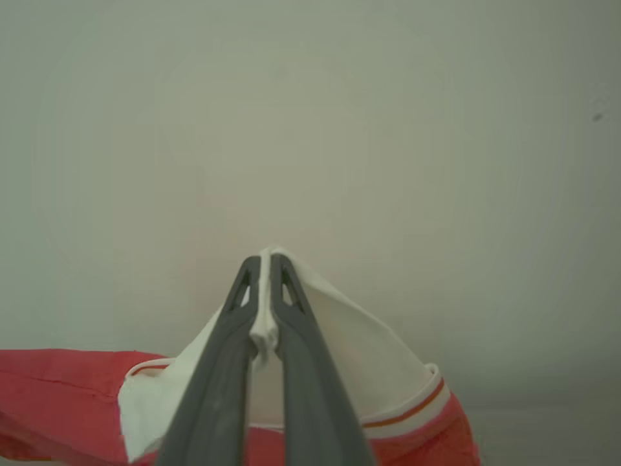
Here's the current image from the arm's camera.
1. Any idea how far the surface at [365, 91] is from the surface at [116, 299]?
Approximately 49.4 cm.
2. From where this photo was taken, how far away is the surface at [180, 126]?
The surface at [180, 126] sits about 38.5 cm away.
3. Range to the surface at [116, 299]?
Close to 50.6 cm.
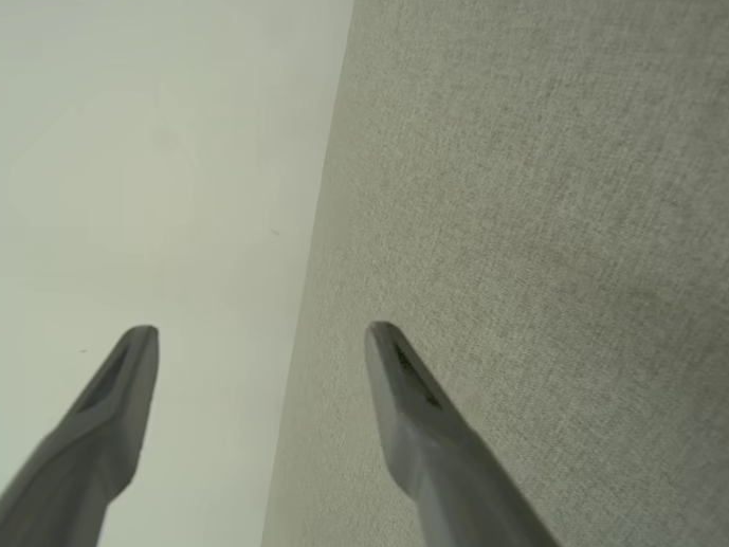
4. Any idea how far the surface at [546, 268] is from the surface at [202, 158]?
Approximately 50.9 cm.
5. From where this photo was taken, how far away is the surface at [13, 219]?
The surface at [13, 219] sits about 56.9 cm away.
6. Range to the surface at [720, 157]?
Close to 13.8 cm.
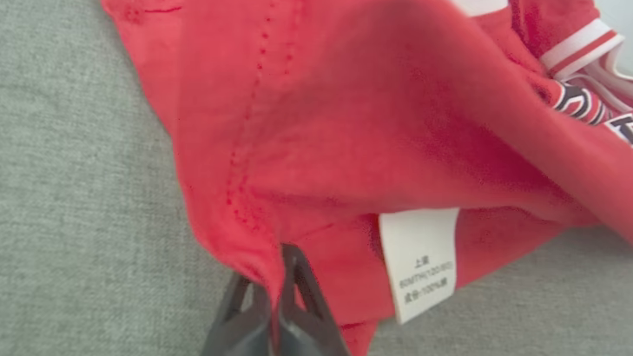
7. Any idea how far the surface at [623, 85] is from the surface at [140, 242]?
Approximately 24.8 cm.
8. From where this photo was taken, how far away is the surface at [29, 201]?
The surface at [29, 201] sits about 10.1 cm away.
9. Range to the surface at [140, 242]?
Close to 10.8 cm.
